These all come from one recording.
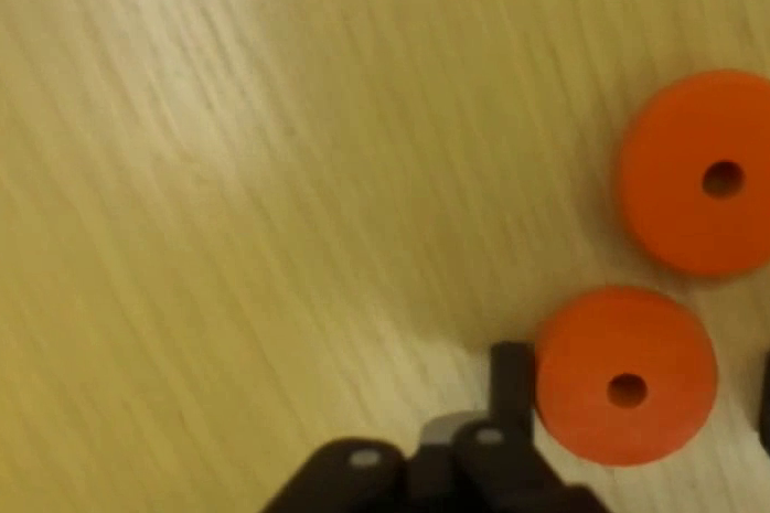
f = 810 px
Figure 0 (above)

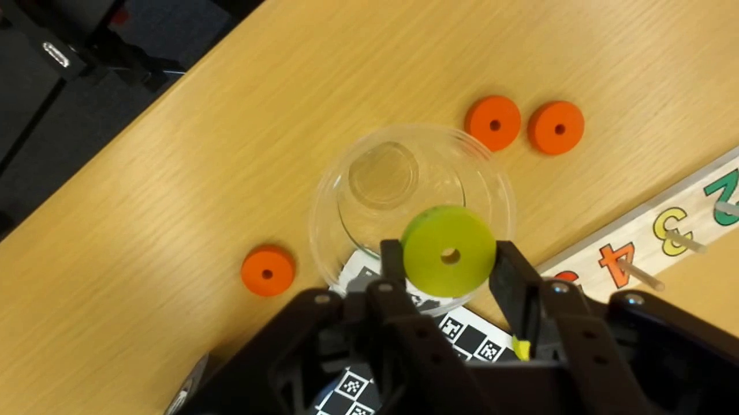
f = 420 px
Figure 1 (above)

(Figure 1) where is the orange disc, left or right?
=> Right.
